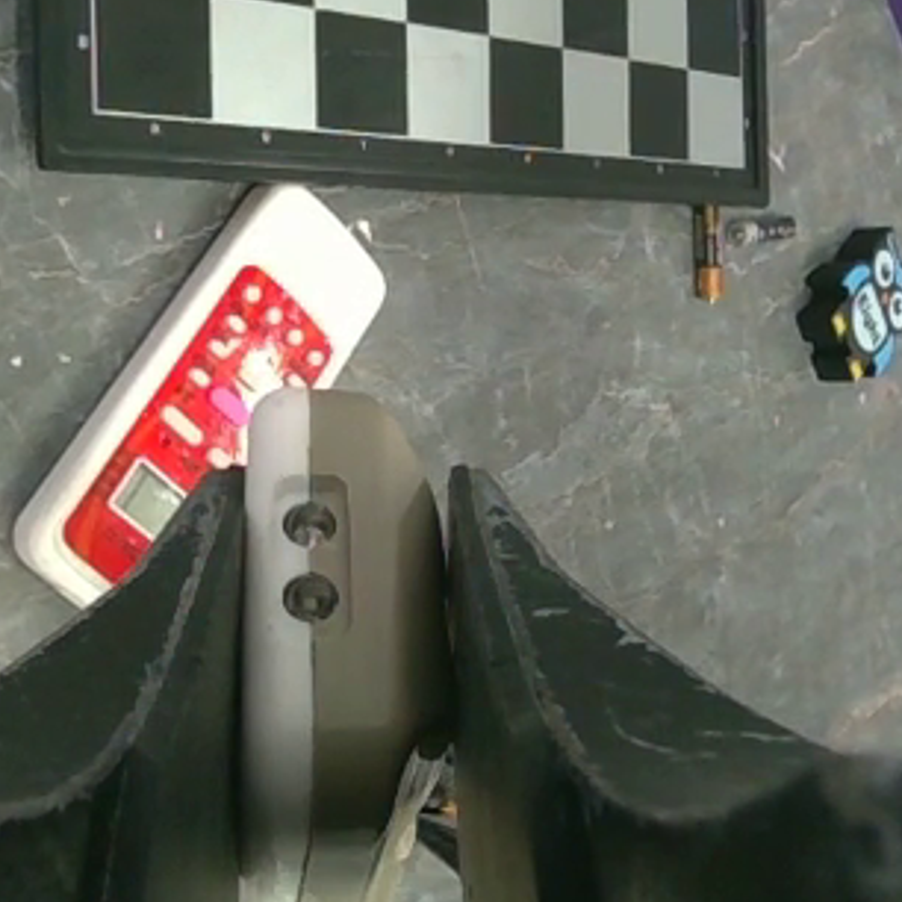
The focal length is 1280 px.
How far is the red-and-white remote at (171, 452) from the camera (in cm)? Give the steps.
Real size ≈ 13.2 cm
Edge pixels: (67, 598), (338, 222)
Size in the image = √((338 − 67)² + (598 − 222)²) = 463 px
Depth = focal length × real size ÷ size in the image = 1280 × 13.2 ÷ 463 = 36.5 cm
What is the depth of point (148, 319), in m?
0.360
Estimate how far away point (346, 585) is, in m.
0.123
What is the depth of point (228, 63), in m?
0.352
